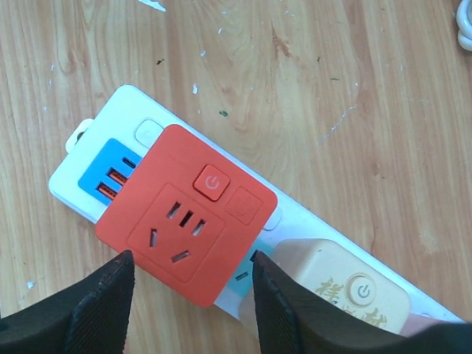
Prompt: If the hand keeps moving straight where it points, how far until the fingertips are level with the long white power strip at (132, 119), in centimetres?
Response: The approach-axis offset between the TCP and the long white power strip at (132, 119) is 9.9 cm.

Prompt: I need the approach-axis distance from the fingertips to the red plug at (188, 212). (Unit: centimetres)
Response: The fingertips would draw even with the red plug at (188, 212) after a forward move of 2.2 cm.

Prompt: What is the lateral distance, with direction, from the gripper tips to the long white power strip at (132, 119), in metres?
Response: The left-right offset of the long white power strip at (132, 119) with respect to the end effector is 0.038 m left.

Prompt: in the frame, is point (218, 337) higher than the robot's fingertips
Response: No.

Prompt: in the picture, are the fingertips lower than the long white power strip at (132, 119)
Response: Yes.

